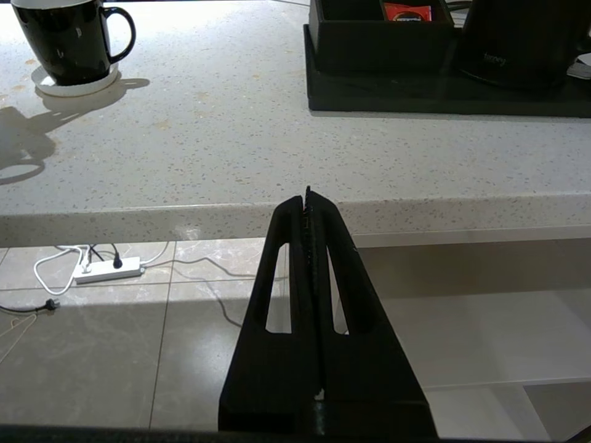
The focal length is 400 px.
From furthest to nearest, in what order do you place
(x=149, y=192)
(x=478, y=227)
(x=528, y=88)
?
1. (x=528, y=88)
2. (x=478, y=227)
3. (x=149, y=192)

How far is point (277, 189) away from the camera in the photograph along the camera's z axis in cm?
33.5

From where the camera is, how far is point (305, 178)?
1.136 ft

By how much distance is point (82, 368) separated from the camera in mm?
1094

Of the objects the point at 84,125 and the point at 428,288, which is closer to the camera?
the point at 84,125

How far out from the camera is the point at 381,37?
47.4 cm

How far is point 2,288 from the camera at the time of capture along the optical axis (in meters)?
1.237

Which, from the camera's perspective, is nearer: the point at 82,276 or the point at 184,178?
the point at 184,178

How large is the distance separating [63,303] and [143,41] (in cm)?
99.8

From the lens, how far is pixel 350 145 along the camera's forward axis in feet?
1.267

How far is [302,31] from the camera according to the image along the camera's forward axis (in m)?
0.594

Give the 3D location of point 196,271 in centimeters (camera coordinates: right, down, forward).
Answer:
(-34.0, 16.9, 133.4)

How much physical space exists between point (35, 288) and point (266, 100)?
1.202m

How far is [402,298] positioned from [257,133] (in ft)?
1.578

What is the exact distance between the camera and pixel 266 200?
32.1 centimetres

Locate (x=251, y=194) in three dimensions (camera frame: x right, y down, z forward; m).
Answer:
(-0.038, -0.022, 0.327)

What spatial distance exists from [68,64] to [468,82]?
0.458m
